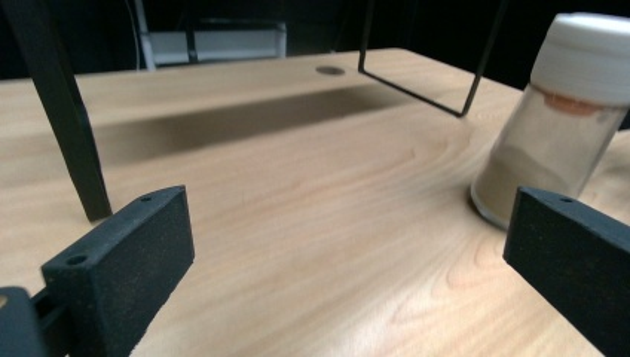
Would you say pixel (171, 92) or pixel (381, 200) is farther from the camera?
Pixel (171, 92).
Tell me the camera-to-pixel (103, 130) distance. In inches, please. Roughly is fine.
10 inches.
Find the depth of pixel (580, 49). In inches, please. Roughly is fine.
6 inches.
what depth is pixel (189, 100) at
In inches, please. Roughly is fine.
13 inches.
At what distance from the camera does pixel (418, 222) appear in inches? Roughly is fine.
8 inches.
